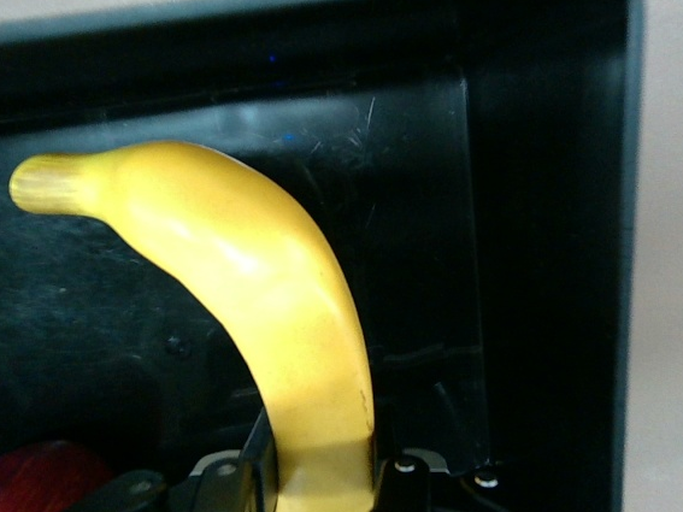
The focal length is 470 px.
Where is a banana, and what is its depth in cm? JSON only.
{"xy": [213, 222], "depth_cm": 12.0}
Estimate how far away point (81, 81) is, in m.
0.148
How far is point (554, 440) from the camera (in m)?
0.185
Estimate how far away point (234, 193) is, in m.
0.124
